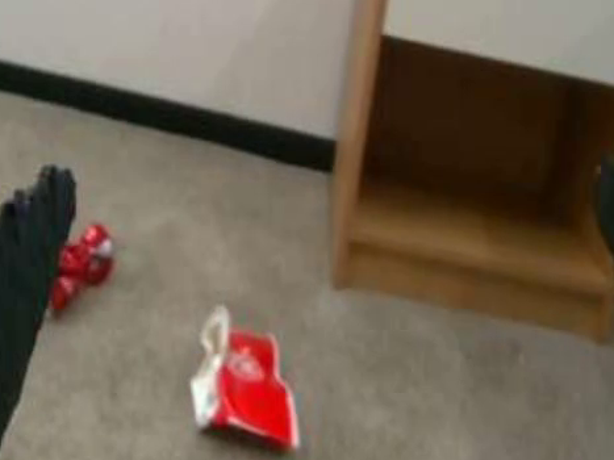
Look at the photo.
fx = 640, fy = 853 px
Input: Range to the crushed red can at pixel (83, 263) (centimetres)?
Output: 76.6 centimeters
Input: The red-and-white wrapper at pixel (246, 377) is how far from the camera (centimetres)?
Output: 66.9 centimeters
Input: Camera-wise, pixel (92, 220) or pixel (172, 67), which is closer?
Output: pixel (92, 220)
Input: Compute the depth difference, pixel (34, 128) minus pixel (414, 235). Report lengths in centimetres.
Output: 21.3 centimeters
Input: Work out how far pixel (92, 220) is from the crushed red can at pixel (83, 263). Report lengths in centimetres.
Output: 17.5 centimeters
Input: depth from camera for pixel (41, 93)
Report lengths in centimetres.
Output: 124.1 centimeters
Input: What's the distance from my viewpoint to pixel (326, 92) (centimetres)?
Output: 120.5 centimeters
